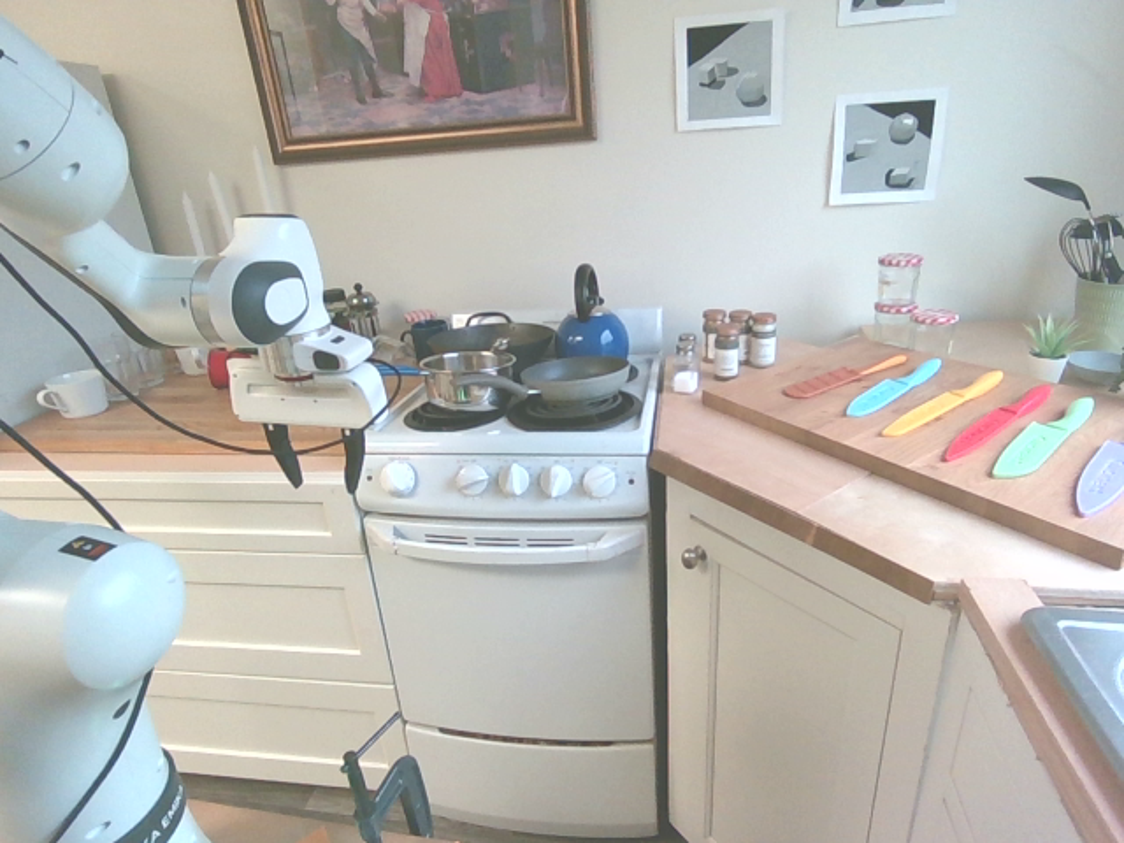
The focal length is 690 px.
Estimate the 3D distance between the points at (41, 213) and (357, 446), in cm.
43.8
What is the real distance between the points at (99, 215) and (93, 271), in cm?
14.6
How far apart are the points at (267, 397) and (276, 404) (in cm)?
1.4
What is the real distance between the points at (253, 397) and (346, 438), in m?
0.127
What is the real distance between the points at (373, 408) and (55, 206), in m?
0.387
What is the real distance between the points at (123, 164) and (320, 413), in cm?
38.0
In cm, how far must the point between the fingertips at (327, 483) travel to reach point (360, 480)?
4.9
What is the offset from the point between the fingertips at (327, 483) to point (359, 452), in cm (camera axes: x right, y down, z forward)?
5.2, -4.4, -3.3
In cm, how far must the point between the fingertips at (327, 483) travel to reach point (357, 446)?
8.4
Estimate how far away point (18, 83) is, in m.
0.430
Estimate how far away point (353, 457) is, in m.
0.871
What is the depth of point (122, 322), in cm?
69.9
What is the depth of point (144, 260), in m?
0.697
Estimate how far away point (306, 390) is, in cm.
83.9
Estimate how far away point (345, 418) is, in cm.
83.9
